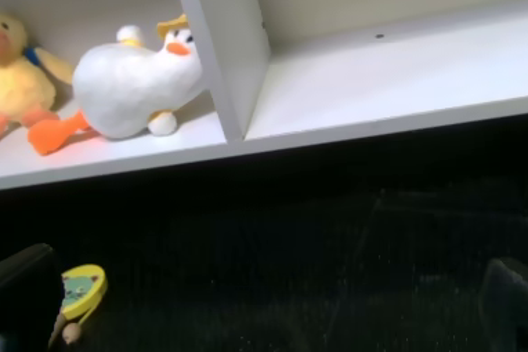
In the photo, the yellow duck plush near (0, 73) is found to the left of the gripper.
The left/right gap between the gripper fingers and the white goose plush near (132, 84) measures 0.11 m to the left.
In the pointing direction, the distance still to close between the jaws and the yellow duck plush near (0, 73) is 0.33 m.
